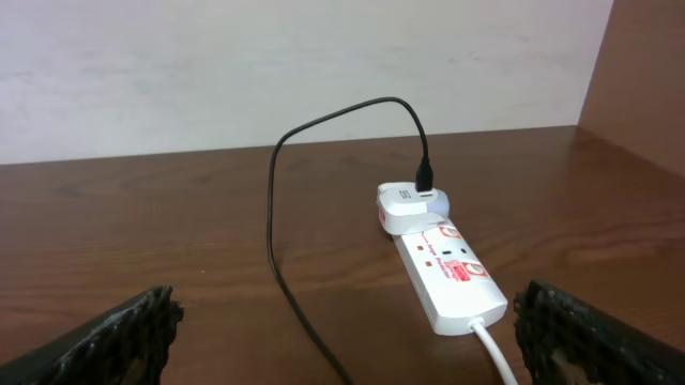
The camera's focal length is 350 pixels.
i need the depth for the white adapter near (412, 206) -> I'd estimate 343 millimeters.
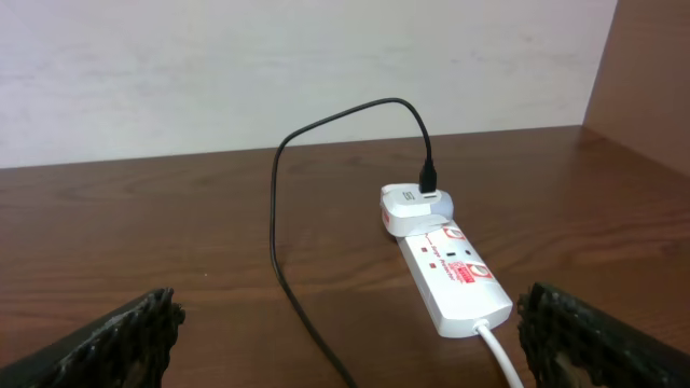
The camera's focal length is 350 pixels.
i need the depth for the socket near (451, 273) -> I'd estimate 301 millimeters.
